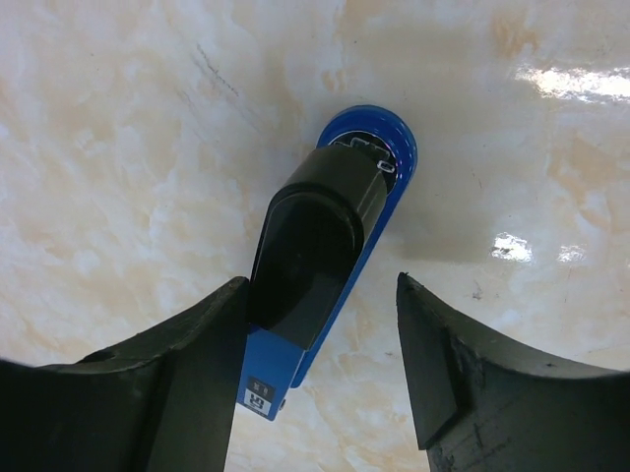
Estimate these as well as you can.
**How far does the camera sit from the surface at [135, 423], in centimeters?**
6.1

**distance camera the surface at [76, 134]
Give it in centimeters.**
18.6

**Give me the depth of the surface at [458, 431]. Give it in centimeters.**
7.7

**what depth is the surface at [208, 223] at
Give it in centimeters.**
18.6

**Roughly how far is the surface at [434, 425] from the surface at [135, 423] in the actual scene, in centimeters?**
6.8

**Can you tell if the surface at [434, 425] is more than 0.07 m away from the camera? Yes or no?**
yes

